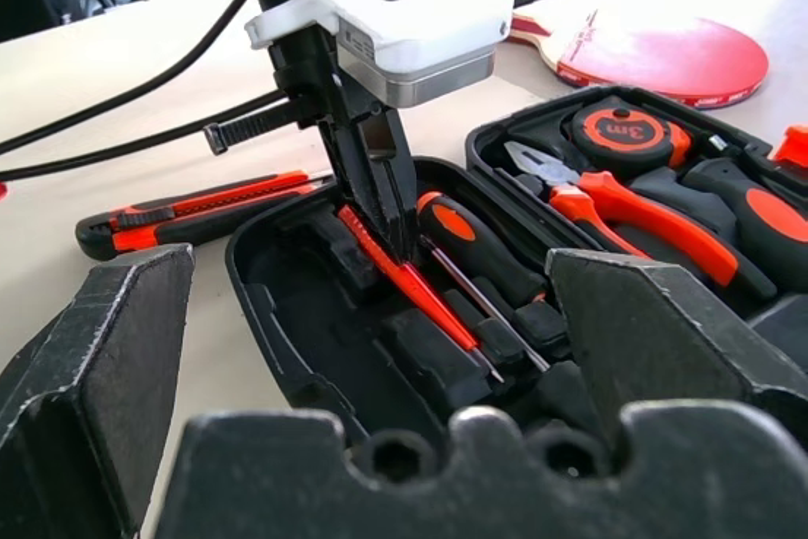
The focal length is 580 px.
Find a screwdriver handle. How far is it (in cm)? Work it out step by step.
Pixel: (452, 227)
Opposite edges: (461, 268), (494, 233)
Apparent size = √((494 − 461)² + (268 − 233)²) = 48 px
Physical size ≈ 2.3 cm
Distance = focal length × physical size ÷ apparent size = 580 × 2.3 ÷ 48 = 27.8 cm
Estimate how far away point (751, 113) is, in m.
0.36
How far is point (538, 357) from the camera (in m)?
0.22
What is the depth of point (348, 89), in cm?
22.1
